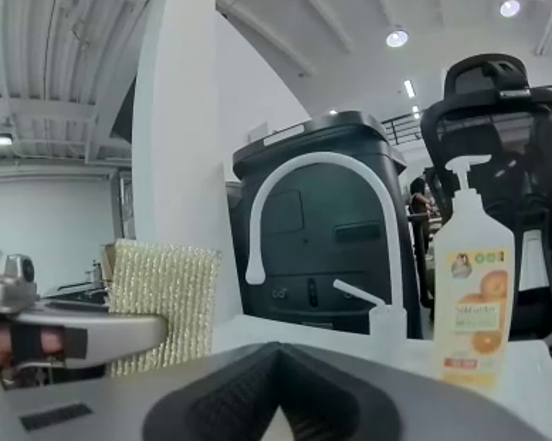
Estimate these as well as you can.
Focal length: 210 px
**Under 10 cm from the camera, the surface at column 327, row 403?
[a] No [b] Yes**
b

**Which is at a greater distance from the camera, the surface at column 456, row 348 or the surface at column 463, row 121?
[a] the surface at column 456, row 348 [b] the surface at column 463, row 121**
b

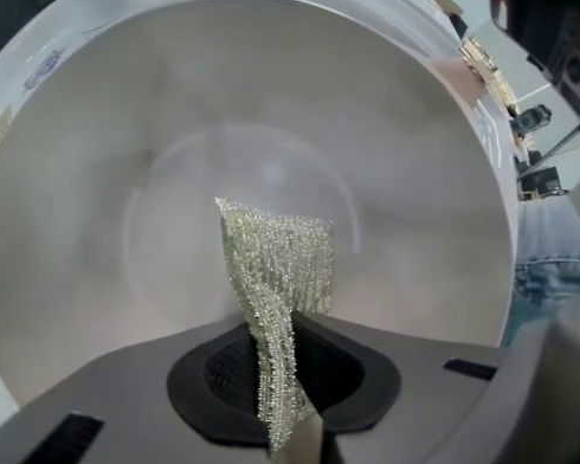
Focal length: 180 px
**Under 5 cm from the camera, the surface at column 182, row 163?
[a] Yes [b] No**
b

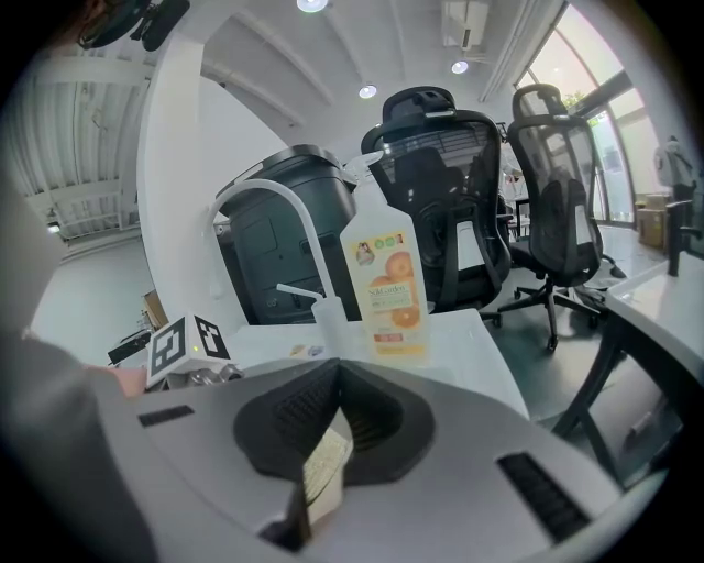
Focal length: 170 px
**Under 30 cm from the camera, the surface at column 262, row 203?
[a] No [b] Yes**
a

